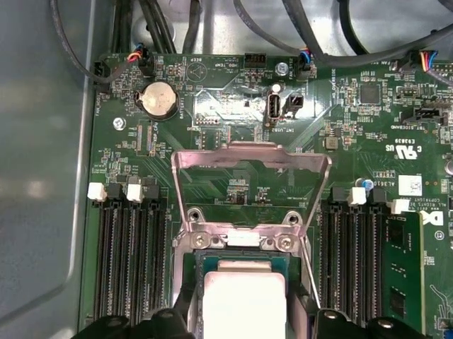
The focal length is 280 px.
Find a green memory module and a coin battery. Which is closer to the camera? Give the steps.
Green memory module: at (403, 276), depth ≈ 13.3 cm
Coin battery: at (159, 99), depth ≈ 16.0 cm
Compare the depths: 13.3 < 16.0
Closer: green memory module
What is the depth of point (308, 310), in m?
0.111
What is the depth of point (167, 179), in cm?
16.2
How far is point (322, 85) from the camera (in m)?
0.164
